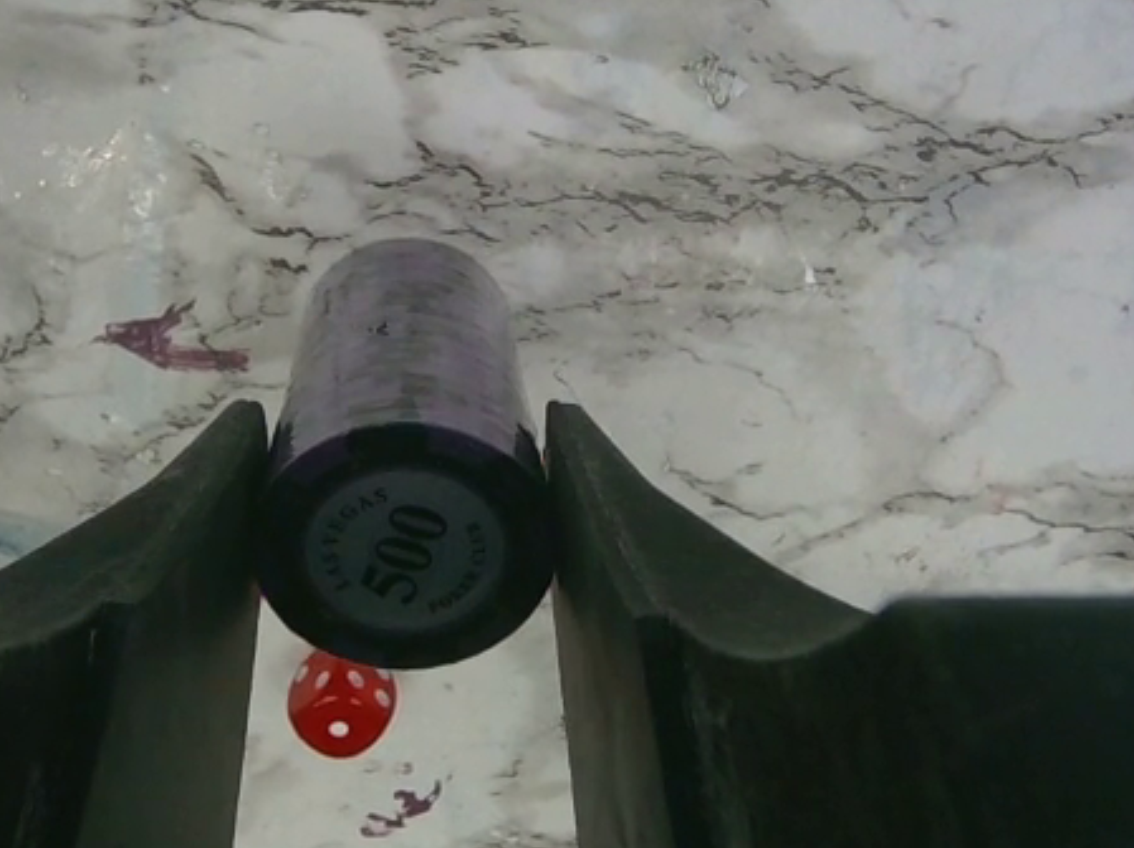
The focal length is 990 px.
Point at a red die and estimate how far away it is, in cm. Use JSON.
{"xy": [339, 700], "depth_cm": 20.6}
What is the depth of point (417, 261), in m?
0.171
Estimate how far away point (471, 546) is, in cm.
12.8
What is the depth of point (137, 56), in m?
0.168
